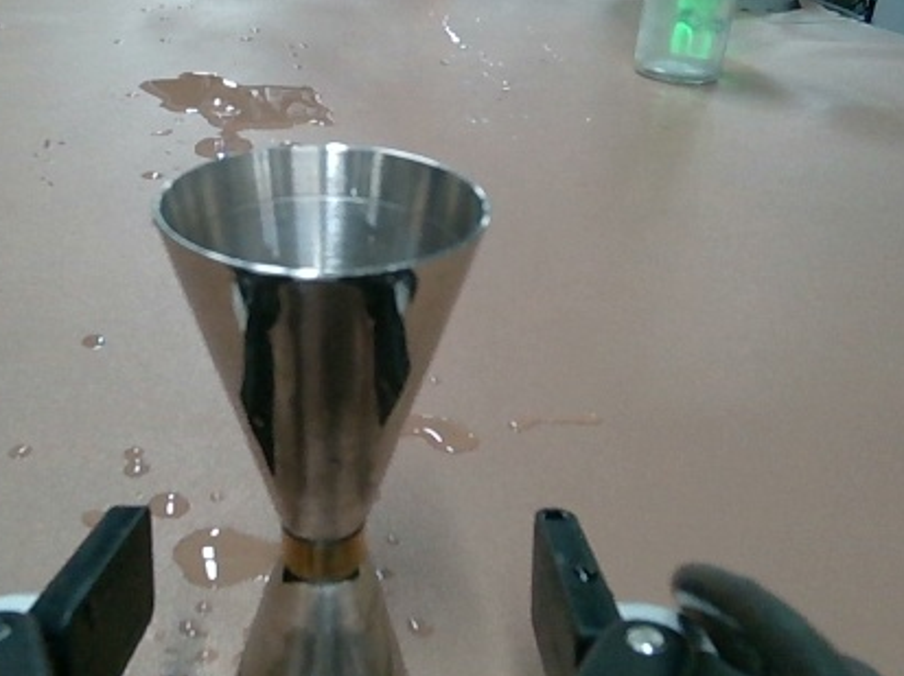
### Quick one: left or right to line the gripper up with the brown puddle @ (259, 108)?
left

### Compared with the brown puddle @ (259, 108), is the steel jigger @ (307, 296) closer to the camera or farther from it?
closer

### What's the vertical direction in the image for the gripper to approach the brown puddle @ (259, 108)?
up

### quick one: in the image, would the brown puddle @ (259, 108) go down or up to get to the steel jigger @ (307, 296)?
down

